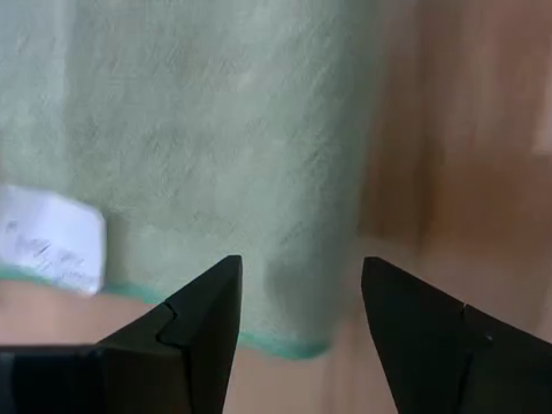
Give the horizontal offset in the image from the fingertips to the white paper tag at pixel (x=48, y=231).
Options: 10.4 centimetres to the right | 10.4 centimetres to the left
10.4 centimetres to the left

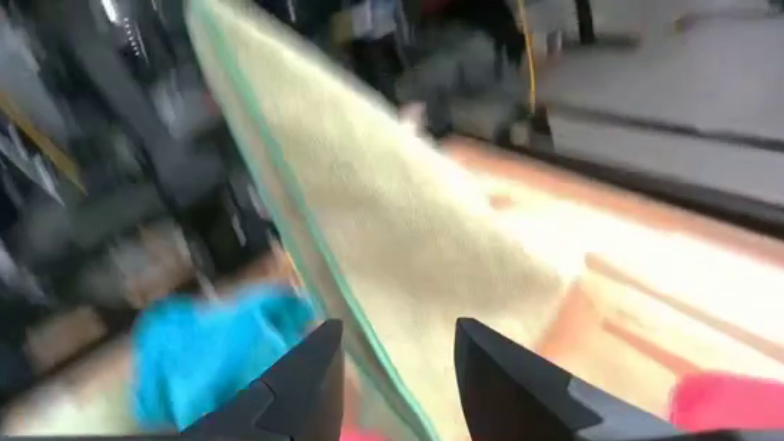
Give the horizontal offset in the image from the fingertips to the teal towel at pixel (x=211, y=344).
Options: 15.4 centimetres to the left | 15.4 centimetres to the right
15.4 centimetres to the left

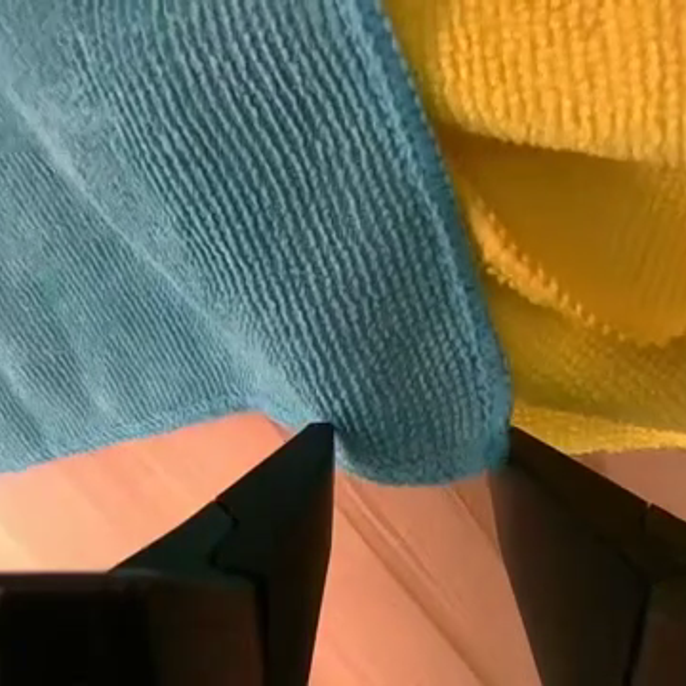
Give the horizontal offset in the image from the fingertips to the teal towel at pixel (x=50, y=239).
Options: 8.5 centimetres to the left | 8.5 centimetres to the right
8.5 centimetres to the left

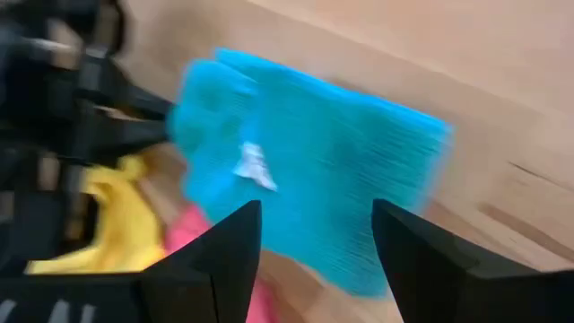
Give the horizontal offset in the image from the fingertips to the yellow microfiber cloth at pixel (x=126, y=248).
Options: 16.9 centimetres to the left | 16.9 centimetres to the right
16.9 centimetres to the left

